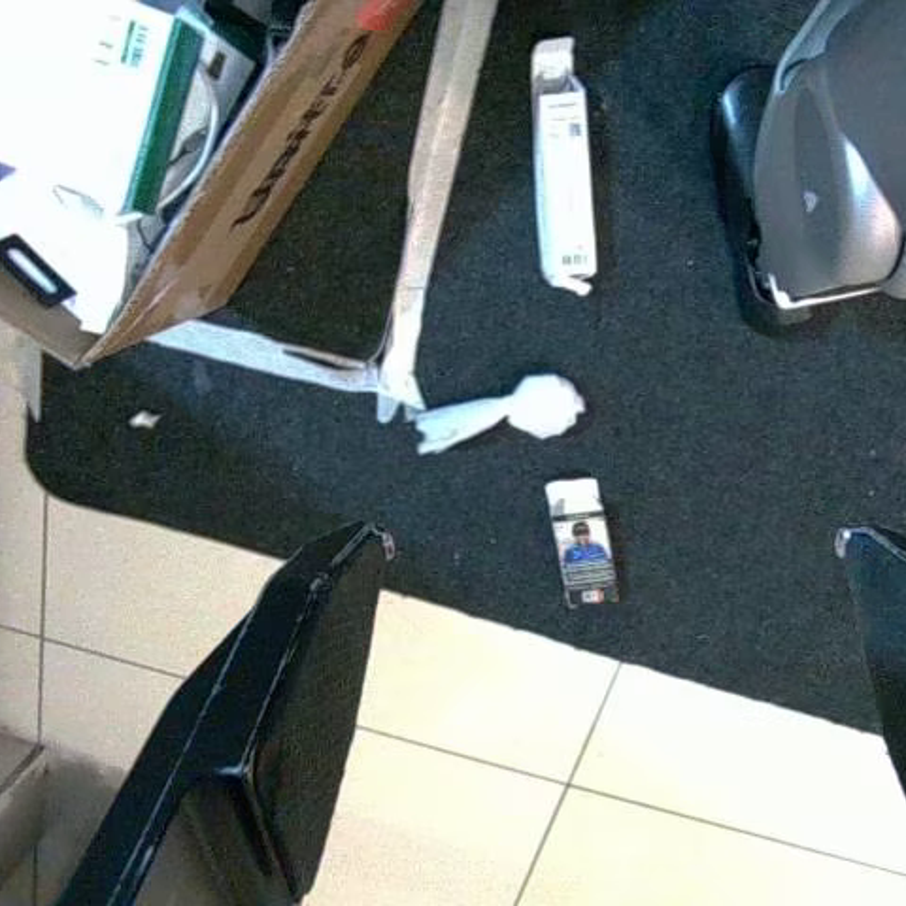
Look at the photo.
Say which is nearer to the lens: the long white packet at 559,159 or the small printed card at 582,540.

The long white packet.

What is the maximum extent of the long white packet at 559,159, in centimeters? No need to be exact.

About 17 cm.

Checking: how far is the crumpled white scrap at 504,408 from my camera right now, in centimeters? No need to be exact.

About 62 cm.

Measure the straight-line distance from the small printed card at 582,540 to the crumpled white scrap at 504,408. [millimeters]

About 139 mm.

